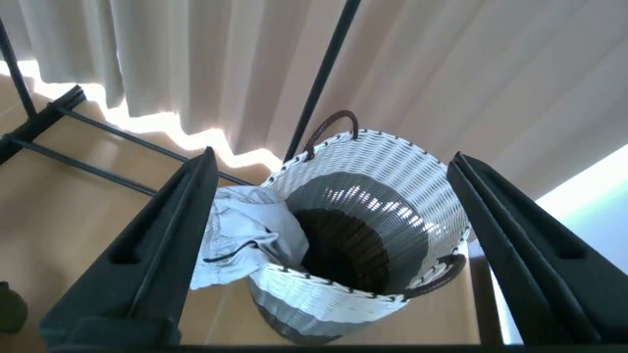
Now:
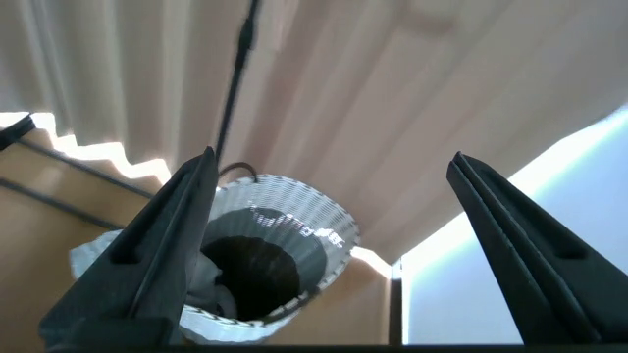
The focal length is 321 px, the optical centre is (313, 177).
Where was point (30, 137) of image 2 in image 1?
[81, 109]
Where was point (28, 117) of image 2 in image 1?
[78, 88]
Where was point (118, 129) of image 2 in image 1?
[174, 100]
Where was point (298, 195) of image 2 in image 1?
[396, 155]
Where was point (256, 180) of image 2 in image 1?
[355, 136]
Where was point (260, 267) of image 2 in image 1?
[340, 243]
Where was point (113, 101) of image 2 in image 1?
[172, 62]
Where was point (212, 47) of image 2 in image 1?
out of view
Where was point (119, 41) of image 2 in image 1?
out of view
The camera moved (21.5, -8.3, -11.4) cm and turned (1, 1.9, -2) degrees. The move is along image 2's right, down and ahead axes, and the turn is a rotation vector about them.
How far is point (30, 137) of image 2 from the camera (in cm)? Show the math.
Same point in image 1: (81, 109)
Lens distortion: small
With the camera's turn undone = (81, 109) rotated by (-1, -1.9, 2) degrees = (68, 105)
Parallax in x = 68 - 30 = 38 px
Pixels from centre = 68 - 313 = -245 px
Depth = (focal length × move right - pixels from centre × move ahead) / parallax = (321 × 21.5 - (-245) × (-11.4)) / 38 = (6901.5 - 2793) / 38 = 4108.5 / 38 = 108.1 cm
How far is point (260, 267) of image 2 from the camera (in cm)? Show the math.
Same point in image 1: (340, 243)
Lens distortion: small
With the camera's turn undone = (340, 243) rotated by (-1, -1.9, 2) degrees = (327, 249)
Parallax in x = 327 - 260 = 67 px
Pixels from centre = 327 - 313 = 14 px
Depth = (focal length × move right - pixels from centre × move ahead) / parallax = (321 × 21.5 - 14 × (-11.4)) / 67 = (6901.5 - (-159.6)) / 67 = 7061.1 / 67 = 105.4 cm
